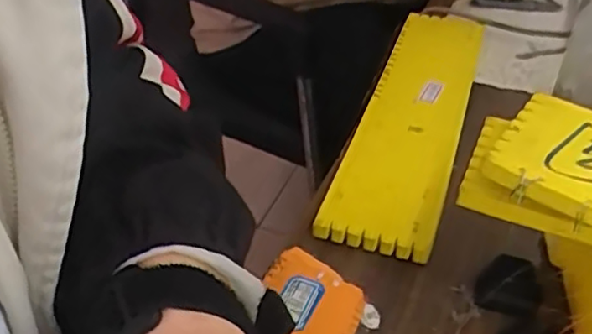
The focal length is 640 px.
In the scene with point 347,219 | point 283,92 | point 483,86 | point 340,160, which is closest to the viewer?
point 347,219

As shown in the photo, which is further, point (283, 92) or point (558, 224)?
point (283, 92)

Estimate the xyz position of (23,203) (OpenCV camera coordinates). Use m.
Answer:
(-0.098, 0.013, 0.231)

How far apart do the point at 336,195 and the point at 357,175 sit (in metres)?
0.026

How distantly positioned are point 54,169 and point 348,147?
31.6 cm

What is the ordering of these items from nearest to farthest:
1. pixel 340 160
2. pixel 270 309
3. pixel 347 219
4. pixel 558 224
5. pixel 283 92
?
pixel 270 309 → pixel 558 224 → pixel 347 219 → pixel 340 160 → pixel 283 92

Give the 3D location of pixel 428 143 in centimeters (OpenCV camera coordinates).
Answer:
(10.6, -1.9, 50.9)

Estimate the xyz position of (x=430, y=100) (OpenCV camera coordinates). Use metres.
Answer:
(0.118, -0.058, 0.557)

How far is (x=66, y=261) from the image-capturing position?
24.5 centimetres

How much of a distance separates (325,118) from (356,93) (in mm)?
83

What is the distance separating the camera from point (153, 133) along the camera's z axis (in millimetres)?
288

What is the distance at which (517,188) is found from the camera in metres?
0.331

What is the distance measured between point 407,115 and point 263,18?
12.49 inches

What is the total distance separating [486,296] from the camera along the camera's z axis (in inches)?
15.48

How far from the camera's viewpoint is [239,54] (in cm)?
90.3

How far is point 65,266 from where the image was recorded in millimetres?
245

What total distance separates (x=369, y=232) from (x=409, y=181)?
0.207ft

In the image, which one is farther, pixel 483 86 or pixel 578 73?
pixel 483 86

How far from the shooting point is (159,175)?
0.881 ft

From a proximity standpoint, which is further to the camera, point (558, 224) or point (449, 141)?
point (449, 141)

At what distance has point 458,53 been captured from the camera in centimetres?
63.6

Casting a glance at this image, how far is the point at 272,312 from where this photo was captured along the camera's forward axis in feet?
0.799

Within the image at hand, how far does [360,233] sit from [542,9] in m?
0.464
